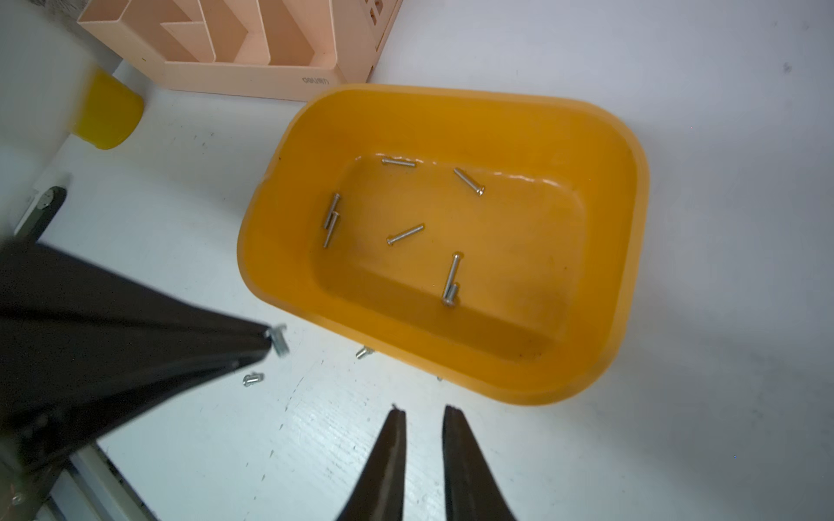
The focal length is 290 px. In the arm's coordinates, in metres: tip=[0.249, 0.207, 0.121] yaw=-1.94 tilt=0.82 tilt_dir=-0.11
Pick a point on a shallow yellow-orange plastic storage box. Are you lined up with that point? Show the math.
Shallow yellow-orange plastic storage box: pixel (548, 235)
Going straight down, the gripper lands at: (463, 394)
Error right in the image ~ 0.068 m
Error up in the image ~ 0.102 m
Image right, in the arm's axes = (cos(yaw), sin(yaw)) = (cos(-1.94), sin(-1.94)) = (-0.361, -0.933)
Image up, in the arm's axes = (-sin(yaw), cos(yaw)) = (0.933, -0.361)
Move = error right * image right + error up * image up = 0.068 * (-0.361, -0.933) + 0.102 * (0.933, -0.361) = (0.071, -0.100) m
Goal = tip + move = (0.249, 0.207) + (0.071, -0.100) = (0.320, 0.107) m
Distance to move = sqrt(0.071**2 + (-0.100)**2) = 0.123 m
Lined up (within 0.02 m)? 0.123 >= 0.02, so no
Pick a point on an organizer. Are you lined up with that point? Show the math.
Organizer: pixel (282, 49)
Going straight down, the gripper lands at: (463, 394)
Error right in the image ~ -0.165 m
Error up in the image ~ 0.301 m
Image right, in the arm's axes = (cos(yaw), sin(yaw)) = (cos(-1.94), sin(-1.94)) = (-0.361, -0.933)
Image up, in the arm's axes = (-sin(yaw), cos(yaw)) = (0.933, -0.361)
Move = error right * image right + error up * image up = -0.165 * (-0.361, -0.933) + 0.301 * (0.933, -0.361) = (0.340, 0.045) m
Goal = tip + move = (0.249, 0.207) + (0.340, 0.045) = (0.589, 0.252) m
Distance to move = sqrt(0.340**2 + 0.045**2) = 0.343 m
Lined up (within 0.02 m)? 0.343 >= 0.02, so no
